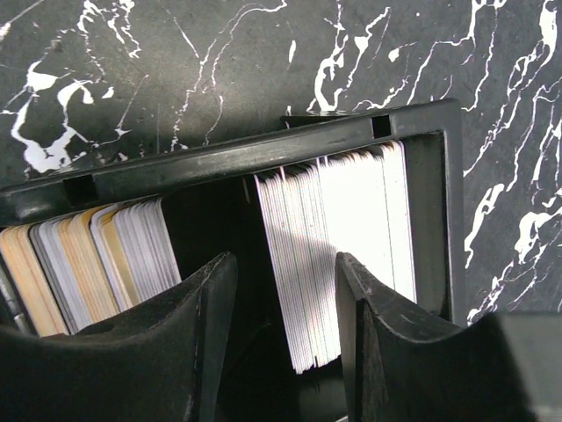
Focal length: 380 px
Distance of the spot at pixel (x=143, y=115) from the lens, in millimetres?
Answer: 171 millimetres
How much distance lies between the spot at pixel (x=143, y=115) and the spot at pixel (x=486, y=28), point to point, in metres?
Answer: 0.201 metres
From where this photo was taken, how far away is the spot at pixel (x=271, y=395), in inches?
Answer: 6.5 inches
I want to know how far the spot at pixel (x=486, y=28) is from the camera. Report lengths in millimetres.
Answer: 220 millimetres
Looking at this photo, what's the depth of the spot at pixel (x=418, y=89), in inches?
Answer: 8.4 inches
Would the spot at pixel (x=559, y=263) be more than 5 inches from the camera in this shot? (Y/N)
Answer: Y
